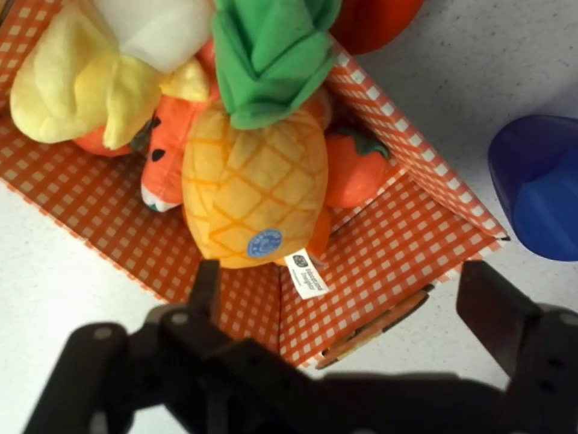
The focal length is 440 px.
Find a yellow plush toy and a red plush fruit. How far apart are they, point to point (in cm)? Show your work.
Yellow plush toy: at (63, 91), depth ≈ 19.3 cm
Red plush fruit: at (353, 172), depth ≈ 26.9 cm
Offset in the image plane ≈ 14.6 cm
Depth offset = 26.9 − 19.3 = 7.6 cm
Total distance = √(offset in the image plane² + depth offset²) = √(14.6² + 7.6²) = 16.5 cm
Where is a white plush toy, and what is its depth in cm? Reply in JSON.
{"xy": [159, 29], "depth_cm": 20.9}
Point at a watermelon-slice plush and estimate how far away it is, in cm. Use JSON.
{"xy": [164, 154], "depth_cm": 26.9}
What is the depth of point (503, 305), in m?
0.131
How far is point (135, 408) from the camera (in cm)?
11.6
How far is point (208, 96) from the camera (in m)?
0.244
